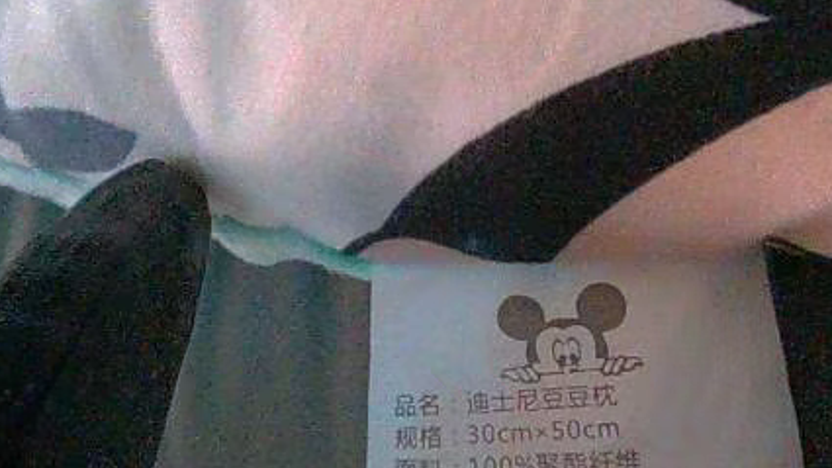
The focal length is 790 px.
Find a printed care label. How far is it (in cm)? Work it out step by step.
Position in the image: (574, 451)
Endpoints: (367, 435), (797, 435)
Apparent span = 797 - 367 = 430 px
Real span: about 5.2 cm
Distance from the camera = focal length * real span / apparent span = 790 * 5.2 / 430 = 9.6 cm
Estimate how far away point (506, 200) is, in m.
0.09
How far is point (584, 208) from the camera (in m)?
0.08
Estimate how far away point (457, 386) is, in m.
0.09
